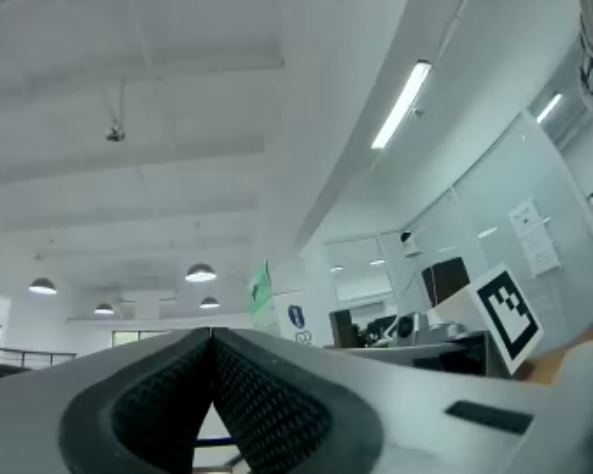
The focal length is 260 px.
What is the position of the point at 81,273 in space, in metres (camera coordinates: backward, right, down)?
(-5.321, -5.377, 1.123)

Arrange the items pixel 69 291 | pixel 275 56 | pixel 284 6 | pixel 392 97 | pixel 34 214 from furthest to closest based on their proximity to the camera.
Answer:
pixel 69 291, pixel 34 214, pixel 275 56, pixel 284 6, pixel 392 97

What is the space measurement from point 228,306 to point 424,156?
5776mm

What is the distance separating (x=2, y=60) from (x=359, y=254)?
599.2 cm

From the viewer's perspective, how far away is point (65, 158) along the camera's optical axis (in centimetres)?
297.2

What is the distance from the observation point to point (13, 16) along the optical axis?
3.461 ft

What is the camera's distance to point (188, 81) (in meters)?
2.683

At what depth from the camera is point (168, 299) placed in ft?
21.876

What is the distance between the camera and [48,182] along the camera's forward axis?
10.366ft

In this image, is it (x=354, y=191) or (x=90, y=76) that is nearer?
(x=90, y=76)

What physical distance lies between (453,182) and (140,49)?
473.6 cm

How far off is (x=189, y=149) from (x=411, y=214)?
4016 millimetres

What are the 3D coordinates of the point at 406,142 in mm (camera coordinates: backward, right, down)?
(-3861, 1675, -1335)

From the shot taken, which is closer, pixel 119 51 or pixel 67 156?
pixel 119 51

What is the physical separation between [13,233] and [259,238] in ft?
18.964

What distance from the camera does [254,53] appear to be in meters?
2.651

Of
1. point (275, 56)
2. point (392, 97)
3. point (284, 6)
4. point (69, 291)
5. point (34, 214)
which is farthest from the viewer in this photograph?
point (69, 291)

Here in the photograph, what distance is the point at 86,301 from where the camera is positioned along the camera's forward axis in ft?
18.800

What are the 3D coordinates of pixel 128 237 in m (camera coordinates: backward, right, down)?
(-5.007, -3.614, 0.072)

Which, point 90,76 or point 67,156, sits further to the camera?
point 67,156

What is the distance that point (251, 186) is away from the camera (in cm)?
494.3

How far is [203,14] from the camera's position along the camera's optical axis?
2.032m

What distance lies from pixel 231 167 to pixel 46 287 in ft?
14.772
